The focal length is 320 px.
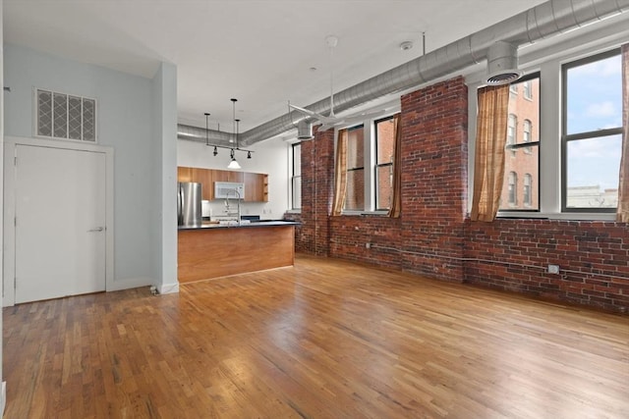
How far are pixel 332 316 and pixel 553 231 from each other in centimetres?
325

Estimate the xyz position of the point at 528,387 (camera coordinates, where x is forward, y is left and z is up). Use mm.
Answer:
(2234, -1514, -1260)

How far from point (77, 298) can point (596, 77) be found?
7.63 metres

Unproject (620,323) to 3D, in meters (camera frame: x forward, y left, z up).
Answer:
(3.40, -3.30, -1.23)

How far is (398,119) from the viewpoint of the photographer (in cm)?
626

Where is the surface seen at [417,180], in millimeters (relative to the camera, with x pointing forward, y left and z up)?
(5797, -1887, 542)

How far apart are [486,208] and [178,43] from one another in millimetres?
5041

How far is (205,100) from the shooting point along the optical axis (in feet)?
21.0

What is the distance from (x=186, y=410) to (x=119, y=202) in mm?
3903

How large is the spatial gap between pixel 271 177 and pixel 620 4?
842 cm

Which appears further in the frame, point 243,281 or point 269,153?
point 269,153

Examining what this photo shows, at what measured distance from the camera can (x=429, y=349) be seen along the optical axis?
9.13 feet

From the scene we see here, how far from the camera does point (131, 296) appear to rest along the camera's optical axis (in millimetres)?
4500

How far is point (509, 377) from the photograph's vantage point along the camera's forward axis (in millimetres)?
2354

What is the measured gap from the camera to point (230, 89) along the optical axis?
5.84m

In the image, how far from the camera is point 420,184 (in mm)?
5746

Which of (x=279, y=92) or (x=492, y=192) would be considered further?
(x=279, y=92)

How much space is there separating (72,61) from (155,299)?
3633 mm

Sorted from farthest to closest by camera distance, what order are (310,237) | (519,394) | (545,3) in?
(310,237), (545,3), (519,394)

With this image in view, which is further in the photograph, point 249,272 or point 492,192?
point 249,272

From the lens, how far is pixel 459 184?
5184 millimetres

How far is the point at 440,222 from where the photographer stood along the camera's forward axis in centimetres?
543

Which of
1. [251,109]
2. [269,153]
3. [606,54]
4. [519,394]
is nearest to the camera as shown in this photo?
[519,394]
